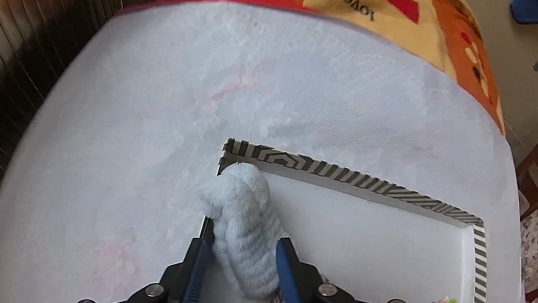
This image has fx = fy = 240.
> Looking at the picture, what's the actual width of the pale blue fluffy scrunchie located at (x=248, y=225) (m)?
0.046
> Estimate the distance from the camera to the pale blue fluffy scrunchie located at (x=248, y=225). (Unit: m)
0.131
